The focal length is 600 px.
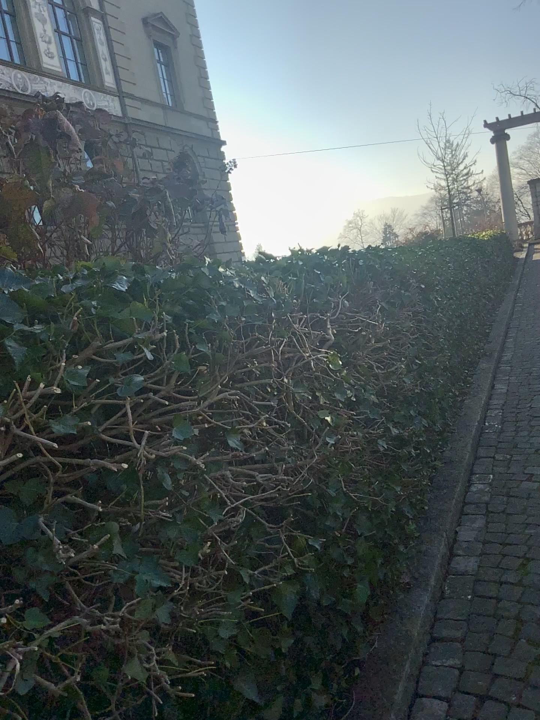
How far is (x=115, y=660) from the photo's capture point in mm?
1110

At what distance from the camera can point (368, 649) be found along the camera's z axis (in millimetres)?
2104

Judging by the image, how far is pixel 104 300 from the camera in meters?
1.42

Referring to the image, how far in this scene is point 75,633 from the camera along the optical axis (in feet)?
3.40

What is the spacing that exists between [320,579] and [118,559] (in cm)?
76

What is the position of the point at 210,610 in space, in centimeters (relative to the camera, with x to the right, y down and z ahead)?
(-13, 56, 130)

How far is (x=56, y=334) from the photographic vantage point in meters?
1.22

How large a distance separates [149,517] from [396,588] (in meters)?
1.49

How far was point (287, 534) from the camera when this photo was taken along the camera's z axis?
170 centimetres

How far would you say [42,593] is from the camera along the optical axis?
100cm

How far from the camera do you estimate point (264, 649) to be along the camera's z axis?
4.75 feet

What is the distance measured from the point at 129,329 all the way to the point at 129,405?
183 millimetres

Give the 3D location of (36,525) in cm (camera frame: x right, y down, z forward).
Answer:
(-41, 31, 105)

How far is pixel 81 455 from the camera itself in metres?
1.28

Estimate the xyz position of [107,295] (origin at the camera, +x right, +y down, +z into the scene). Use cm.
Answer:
(-39, -14, 144)

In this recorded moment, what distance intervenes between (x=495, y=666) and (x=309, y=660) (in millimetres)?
821
